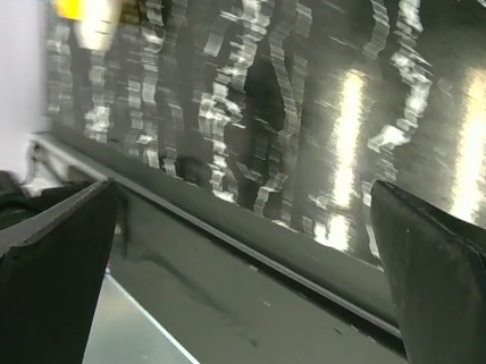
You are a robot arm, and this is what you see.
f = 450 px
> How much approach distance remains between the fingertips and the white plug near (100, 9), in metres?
0.283 metres
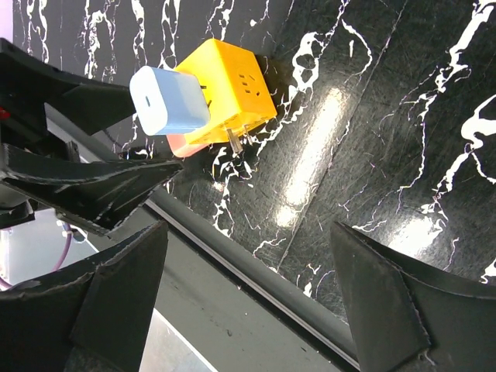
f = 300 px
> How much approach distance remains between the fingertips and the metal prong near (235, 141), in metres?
0.112 metres
